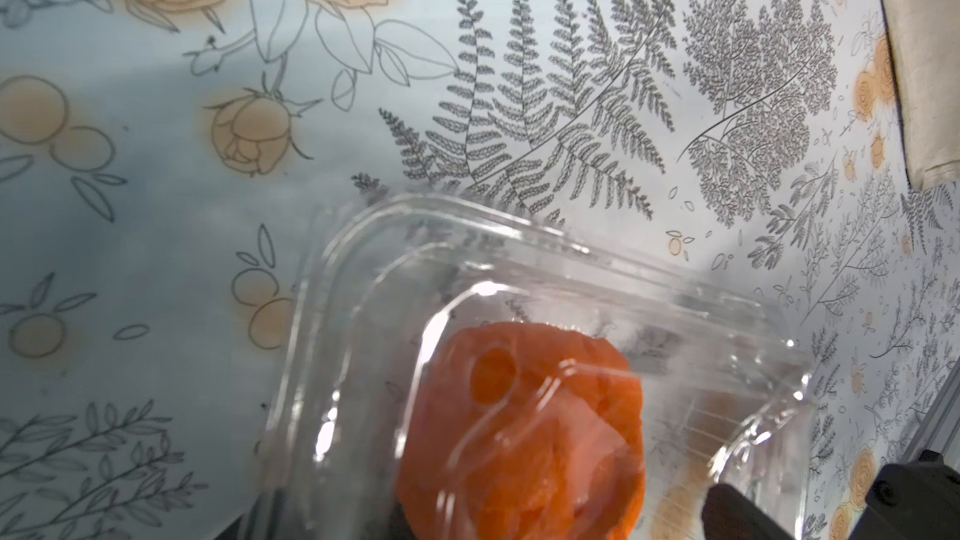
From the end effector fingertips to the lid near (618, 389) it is 3.8 cm.
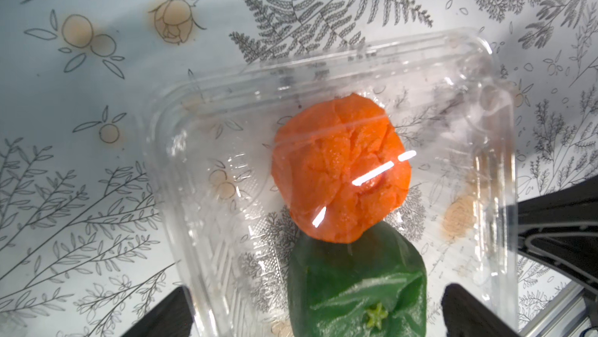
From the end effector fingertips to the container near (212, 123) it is 8.9 cm.
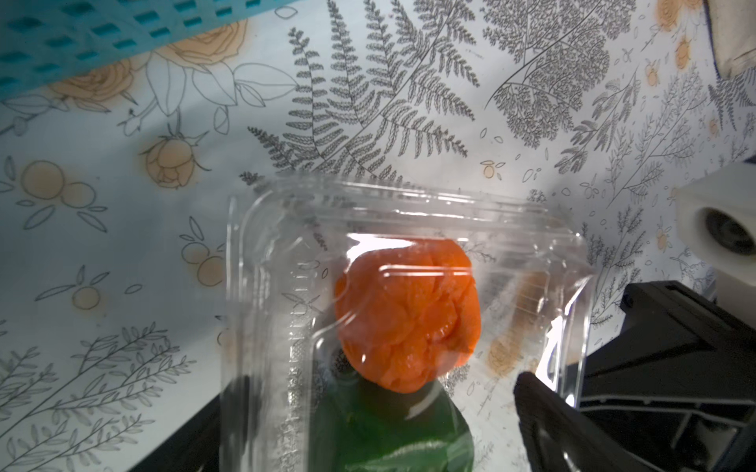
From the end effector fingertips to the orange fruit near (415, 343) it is 1.8 cm.
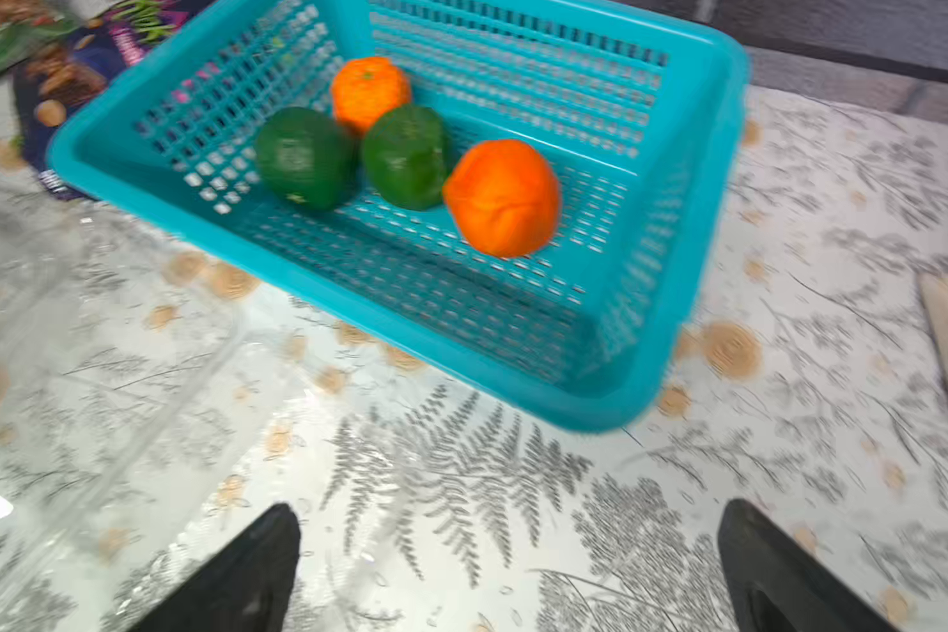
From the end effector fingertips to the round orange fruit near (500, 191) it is 20.8 cm.
